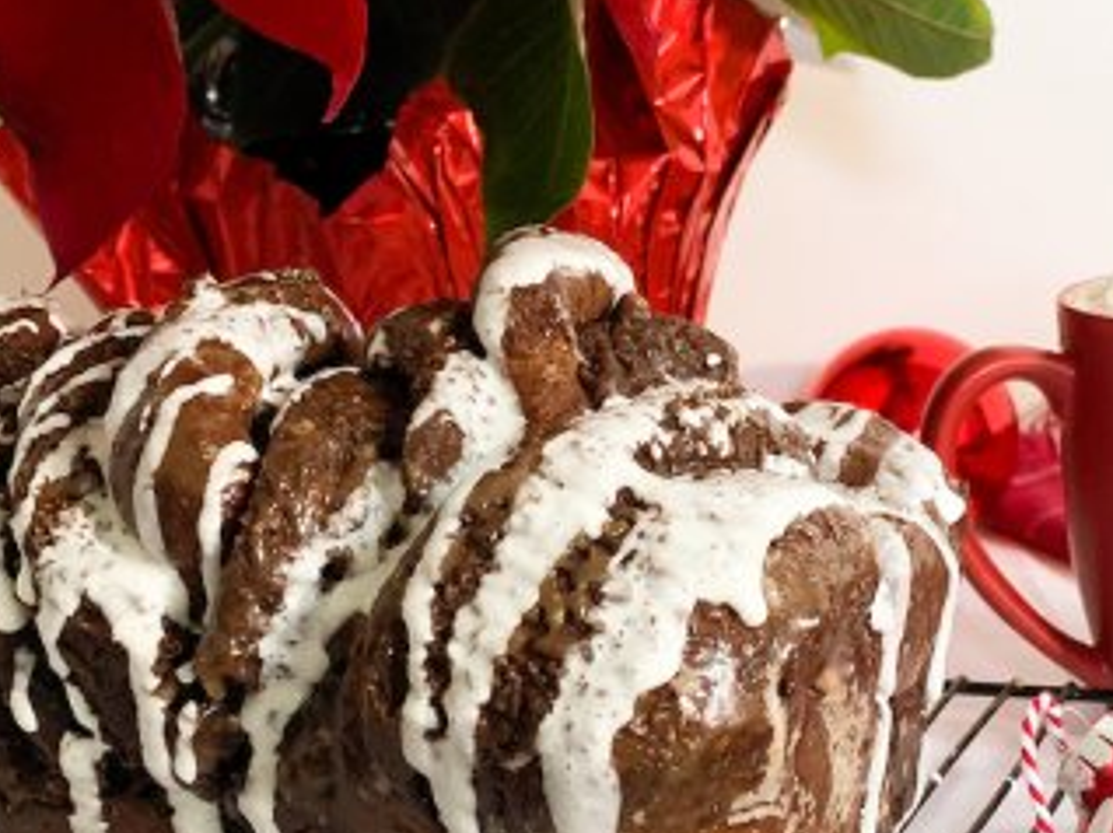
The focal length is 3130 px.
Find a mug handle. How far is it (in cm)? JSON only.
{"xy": [971, 533], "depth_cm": 68.6}
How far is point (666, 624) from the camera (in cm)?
50.4
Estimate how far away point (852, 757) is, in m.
0.544
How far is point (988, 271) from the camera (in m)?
0.910
